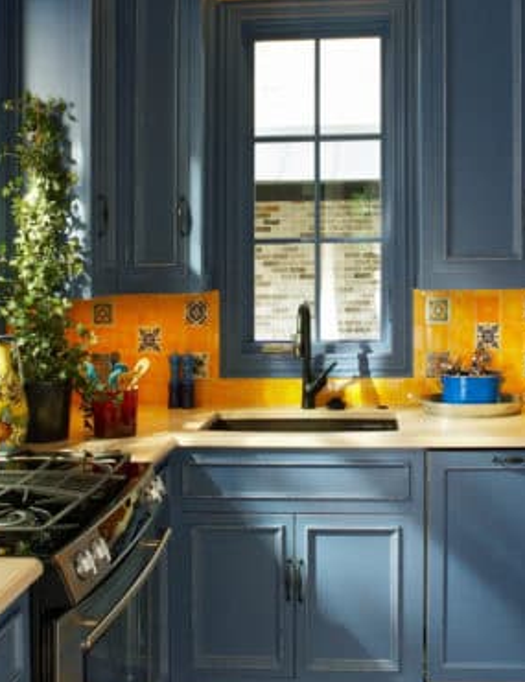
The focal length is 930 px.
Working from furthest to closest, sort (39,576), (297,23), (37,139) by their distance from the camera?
(297,23)
(37,139)
(39,576)

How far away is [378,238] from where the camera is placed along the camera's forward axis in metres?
3.51

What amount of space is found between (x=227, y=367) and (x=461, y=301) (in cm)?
91

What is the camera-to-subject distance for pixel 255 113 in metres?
3.50

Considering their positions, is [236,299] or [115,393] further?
[236,299]

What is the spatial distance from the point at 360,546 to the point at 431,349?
860mm

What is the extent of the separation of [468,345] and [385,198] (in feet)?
2.08

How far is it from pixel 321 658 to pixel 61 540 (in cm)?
144

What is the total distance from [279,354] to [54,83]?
130 centimetres

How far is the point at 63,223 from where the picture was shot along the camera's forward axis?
2772mm

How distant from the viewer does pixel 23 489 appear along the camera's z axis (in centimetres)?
211

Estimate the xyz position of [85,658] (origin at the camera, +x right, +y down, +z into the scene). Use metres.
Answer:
(-0.34, 0.61, 1.85)

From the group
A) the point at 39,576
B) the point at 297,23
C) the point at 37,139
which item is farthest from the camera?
the point at 297,23

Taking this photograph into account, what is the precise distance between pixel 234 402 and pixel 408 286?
78cm

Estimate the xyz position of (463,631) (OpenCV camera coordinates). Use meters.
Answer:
(0.62, 0.90, 2.96)

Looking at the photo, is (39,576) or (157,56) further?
(157,56)

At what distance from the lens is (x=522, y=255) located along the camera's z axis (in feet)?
10.3

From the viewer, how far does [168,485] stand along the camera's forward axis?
2932mm

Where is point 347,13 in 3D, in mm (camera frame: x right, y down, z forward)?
(320, -1236, 3416)

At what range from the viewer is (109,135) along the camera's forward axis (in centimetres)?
300

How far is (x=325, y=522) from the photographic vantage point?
2.94 m

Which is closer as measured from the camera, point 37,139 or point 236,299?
point 37,139

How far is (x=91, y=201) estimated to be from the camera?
9.36 ft
